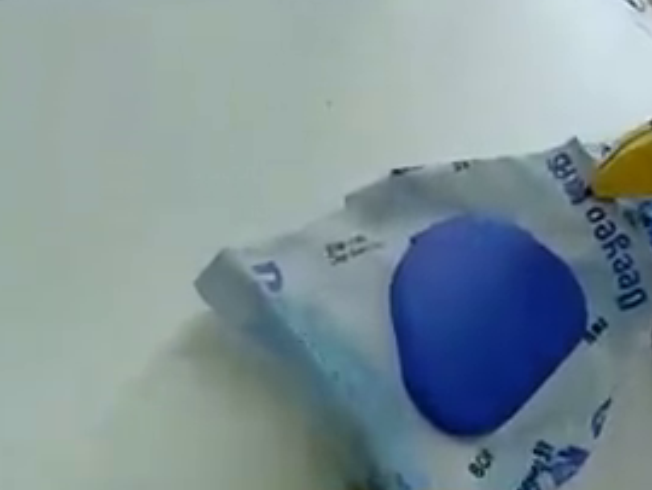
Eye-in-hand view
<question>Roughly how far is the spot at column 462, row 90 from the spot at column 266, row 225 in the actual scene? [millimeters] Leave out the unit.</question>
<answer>171</answer>
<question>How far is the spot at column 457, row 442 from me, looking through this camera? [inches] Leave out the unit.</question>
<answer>5.6</answer>
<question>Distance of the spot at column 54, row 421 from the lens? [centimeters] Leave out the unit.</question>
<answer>11.1</answer>
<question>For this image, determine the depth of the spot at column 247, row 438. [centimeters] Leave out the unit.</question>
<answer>13.1</answer>
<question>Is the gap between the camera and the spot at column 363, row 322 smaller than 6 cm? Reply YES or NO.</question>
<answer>NO</answer>
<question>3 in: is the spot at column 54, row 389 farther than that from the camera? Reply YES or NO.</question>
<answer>YES</answer>
